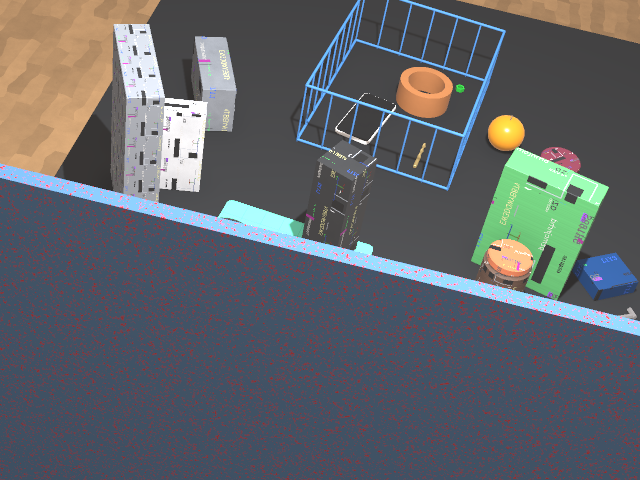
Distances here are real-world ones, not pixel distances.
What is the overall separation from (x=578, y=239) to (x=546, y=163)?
134 millimetres

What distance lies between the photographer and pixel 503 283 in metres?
1.73

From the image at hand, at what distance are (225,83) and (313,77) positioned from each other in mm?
164

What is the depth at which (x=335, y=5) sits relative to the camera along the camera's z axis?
2394mm

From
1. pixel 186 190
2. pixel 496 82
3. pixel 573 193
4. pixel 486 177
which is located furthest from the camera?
pixel 496 82

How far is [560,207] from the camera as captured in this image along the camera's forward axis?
5.586 ft

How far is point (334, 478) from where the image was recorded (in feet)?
4.25

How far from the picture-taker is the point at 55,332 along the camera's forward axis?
1.21 meters

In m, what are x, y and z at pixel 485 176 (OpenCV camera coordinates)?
(0.317, -0.122, 2.034)

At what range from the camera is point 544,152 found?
1932mm

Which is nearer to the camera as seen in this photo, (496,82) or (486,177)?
(486,177)

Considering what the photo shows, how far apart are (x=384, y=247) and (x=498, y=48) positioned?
537 millimetres

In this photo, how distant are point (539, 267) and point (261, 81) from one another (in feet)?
2.31

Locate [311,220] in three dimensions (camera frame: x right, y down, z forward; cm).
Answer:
(-1.4, -3.2, 175.2)

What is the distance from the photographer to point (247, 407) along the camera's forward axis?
1.24m

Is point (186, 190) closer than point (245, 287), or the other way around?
point (245, 287)

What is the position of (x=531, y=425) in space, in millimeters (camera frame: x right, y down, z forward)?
(231, 202, 1159)

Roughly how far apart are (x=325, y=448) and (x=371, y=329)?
0.22 meters

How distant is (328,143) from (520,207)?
1.472 ft

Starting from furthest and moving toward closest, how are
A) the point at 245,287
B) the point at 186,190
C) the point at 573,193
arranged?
the point at 186,190 > the point at 573,193 > the point at 245,287

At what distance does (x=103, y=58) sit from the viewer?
126.87 inches

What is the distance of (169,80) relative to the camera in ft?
6.89

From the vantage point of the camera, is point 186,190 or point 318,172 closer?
point 318,172
